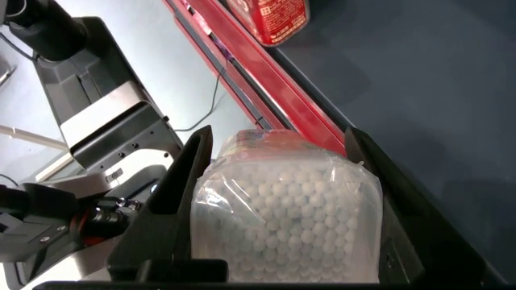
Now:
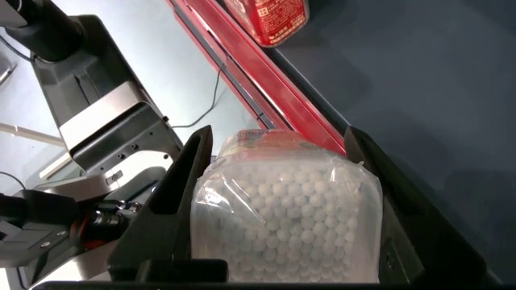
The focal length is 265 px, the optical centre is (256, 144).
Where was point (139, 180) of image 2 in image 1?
[139, 178]
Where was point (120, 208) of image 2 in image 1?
[120, 205]
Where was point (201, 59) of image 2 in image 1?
[200, 64]
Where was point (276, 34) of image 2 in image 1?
[278, 33]
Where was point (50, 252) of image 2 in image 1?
[49, 247]
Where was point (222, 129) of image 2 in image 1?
[220, 131]
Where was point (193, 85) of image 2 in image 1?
[192, 90]
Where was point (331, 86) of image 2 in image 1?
[331, 83]
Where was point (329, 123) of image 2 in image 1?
[328, 118]
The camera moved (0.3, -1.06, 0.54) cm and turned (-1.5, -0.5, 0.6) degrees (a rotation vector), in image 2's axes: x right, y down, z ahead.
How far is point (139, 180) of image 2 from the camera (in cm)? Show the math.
Match in image 1: (139, 178)
Lens distortion: small
With the camera's turn undone = (139, 178) rotated by (1.5, 0.5, -0.6) degrees = (142, 172)
Parallax in y = 172 - 180 = -8 px, too small to triangulate
Estimated depth: about 39.4 cm
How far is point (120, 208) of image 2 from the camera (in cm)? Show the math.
Match in image 1: (120, 205)
Lens distortion: small
With the camera's turn undone = (120, 205) rotated by (1.5, 0.5, -0.6) degrees = (124, 199)
Parallax in y = 199 - 208 = -9 px, too small to triangulate
Estimated depth: about 36.5 cm
